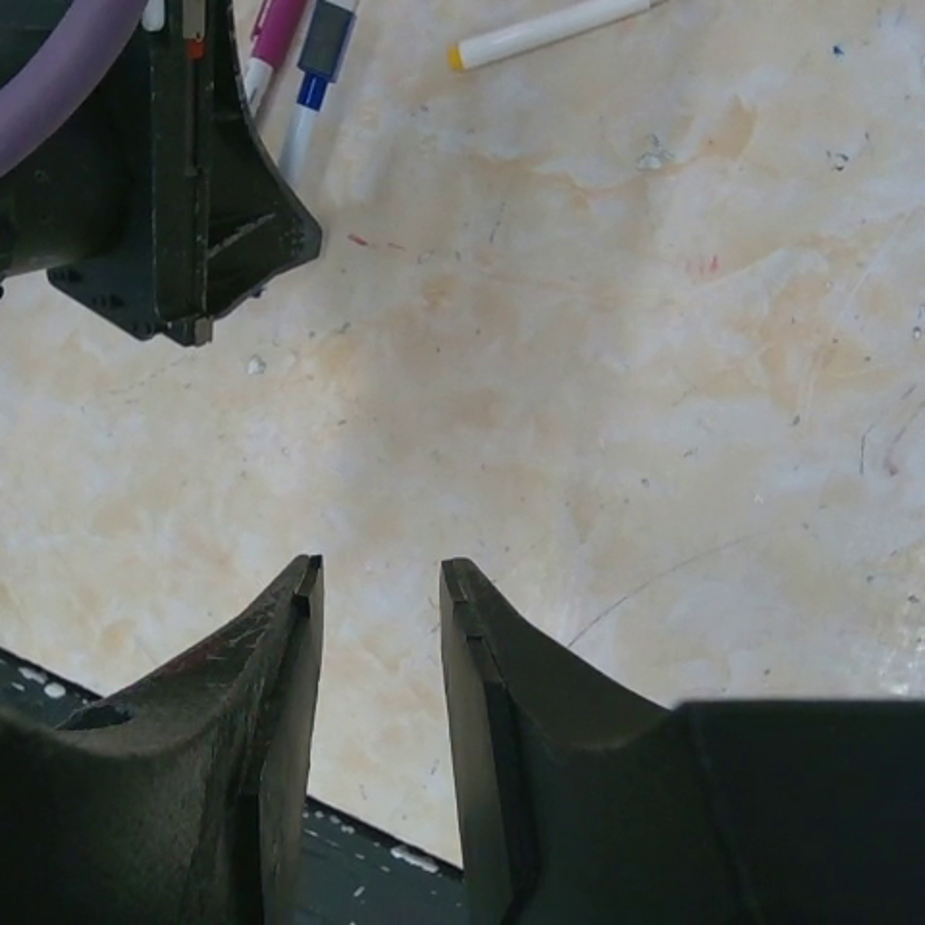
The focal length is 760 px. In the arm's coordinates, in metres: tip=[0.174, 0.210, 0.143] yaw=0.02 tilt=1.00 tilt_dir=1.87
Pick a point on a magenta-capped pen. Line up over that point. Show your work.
Magenta-capped pen: pixel (259, 68)
Where the gripper would land: (536, 550)
Gap right in the picture: about -0.108 m
Gap up in the picture: about 0.196 m
Picture right, in the arm's axes = (cos(yaw), sin(yaw)) = (cos(0.02), sin(0.02)) = (1.000, 0.020)
Picture up, in the arm's axes = (-sin(yaw), cos(yaw)) = (-0.020, 1.000)
Move = gap right * picture right + gap up * picture up = -0.108 * (1.000, 0.020) + 0.196 * (-0.020, 1.000) = (-0.112, 0.194) m
Target = tip + move = (0.174, 0.210) + (-0.112, 0.194) = (0.062, 0.404) m
Length of the move = sqrt((-0.112)^2 + 0.194^2) = 0.224 m
Lined up before moving (within 0.02 m)? 0.224 >= 0.02, so no
